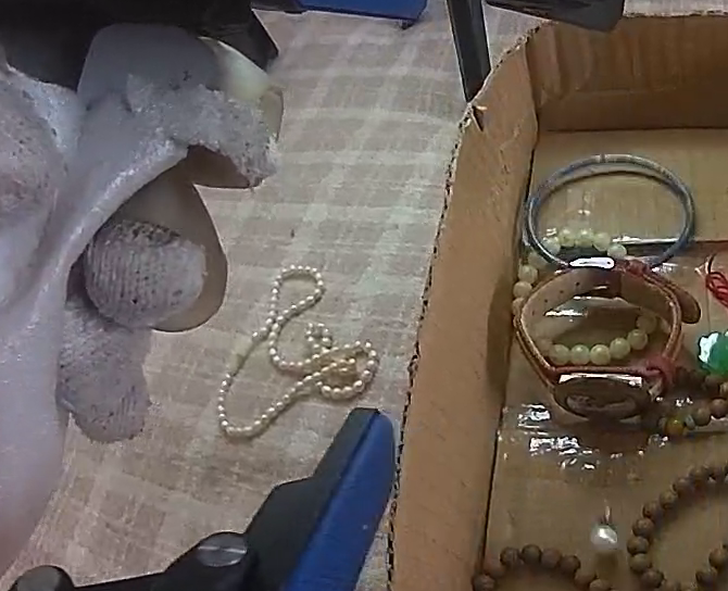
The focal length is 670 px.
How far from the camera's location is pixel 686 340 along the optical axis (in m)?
0.224

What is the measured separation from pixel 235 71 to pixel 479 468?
14.6 cm

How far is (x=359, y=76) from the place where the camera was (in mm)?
410

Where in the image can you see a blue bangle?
[609, 167]

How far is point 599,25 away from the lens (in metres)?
0.158

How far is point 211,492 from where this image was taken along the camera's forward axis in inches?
10.37

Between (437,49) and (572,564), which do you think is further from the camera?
(437,49)

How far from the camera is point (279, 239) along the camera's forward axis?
33.9cm

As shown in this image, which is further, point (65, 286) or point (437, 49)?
point (437, 49)

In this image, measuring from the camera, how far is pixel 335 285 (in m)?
0.307

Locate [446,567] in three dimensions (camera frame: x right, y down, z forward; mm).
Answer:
(20, 78, 180)

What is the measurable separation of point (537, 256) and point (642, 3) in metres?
0.227

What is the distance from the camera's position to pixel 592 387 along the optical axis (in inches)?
8.15

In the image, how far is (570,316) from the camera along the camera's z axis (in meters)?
0.248

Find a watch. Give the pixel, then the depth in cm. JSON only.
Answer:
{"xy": [600, 391], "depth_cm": 20.7}

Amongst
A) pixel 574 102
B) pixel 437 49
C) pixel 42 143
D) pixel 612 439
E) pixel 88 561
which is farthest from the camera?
pixel 437 49

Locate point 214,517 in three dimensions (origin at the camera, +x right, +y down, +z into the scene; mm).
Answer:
(-64, 88, 256)

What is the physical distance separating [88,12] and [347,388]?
19.4 cm

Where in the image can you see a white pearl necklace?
(293, 369)

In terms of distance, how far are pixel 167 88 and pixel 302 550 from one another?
0.260 ft
